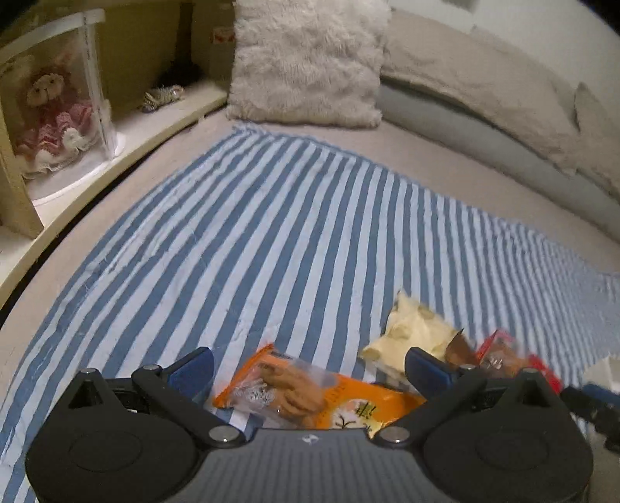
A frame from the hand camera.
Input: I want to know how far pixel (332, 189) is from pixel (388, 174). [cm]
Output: 11.2 centimeters
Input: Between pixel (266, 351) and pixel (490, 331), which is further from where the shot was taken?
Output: pixel (490, 331)
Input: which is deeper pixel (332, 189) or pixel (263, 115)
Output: pixel (263, 115)
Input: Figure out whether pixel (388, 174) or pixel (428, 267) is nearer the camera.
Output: pixel (428, 267)
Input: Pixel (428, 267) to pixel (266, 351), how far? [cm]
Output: 21.8 centimeters
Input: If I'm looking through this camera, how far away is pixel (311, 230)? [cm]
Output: 30.3 centimeters
